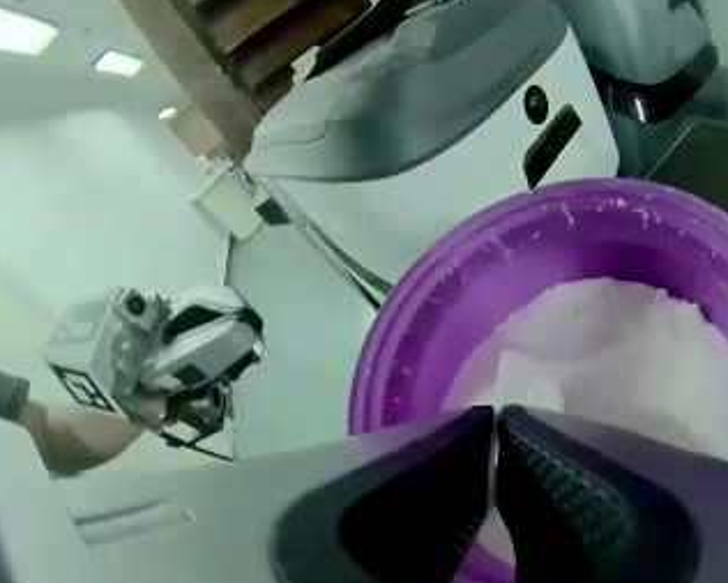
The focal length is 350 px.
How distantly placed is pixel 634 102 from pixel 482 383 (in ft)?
2.754

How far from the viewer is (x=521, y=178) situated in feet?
1.298

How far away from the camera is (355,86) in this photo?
14.06 inches

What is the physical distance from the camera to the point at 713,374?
0.100 m

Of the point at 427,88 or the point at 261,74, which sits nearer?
the point at 427,88

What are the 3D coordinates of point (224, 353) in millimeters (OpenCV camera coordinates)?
(-103, 46, 272)

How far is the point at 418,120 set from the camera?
1.121ft

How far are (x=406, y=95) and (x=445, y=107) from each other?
0.044 metres

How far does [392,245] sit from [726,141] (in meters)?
0.431

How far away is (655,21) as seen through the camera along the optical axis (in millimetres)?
448

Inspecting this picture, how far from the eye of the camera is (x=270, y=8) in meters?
1.123

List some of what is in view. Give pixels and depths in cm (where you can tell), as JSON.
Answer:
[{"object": "powder", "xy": [648, 349], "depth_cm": 12.6}, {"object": "white scoop", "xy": [521, 385]}]

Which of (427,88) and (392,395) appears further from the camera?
(427,88)

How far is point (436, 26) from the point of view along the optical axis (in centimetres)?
31.0

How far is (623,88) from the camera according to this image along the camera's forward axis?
58.2 cm

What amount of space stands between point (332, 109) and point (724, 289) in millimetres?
397

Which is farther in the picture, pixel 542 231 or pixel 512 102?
pixel 512 102

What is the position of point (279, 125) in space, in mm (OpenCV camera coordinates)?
(-133, -232, 497)
